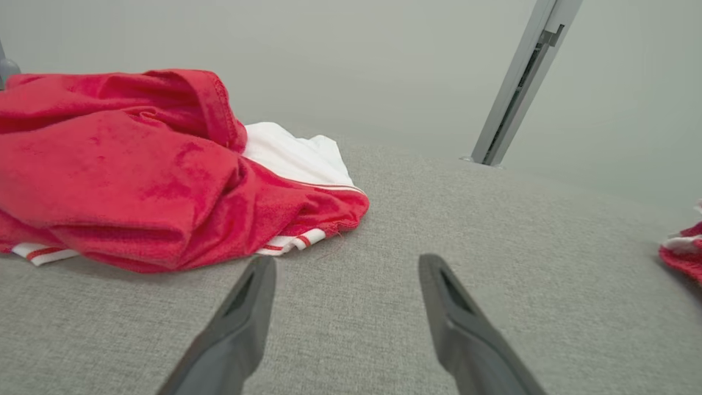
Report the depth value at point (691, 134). roughly 69.3 cm
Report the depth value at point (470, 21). roughly 62.6 cm
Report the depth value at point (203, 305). roughly 17.8 cm
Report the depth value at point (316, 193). roughly 22.9 cm
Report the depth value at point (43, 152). roughly 17.2 cm
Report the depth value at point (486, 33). roughly 63.3 cm
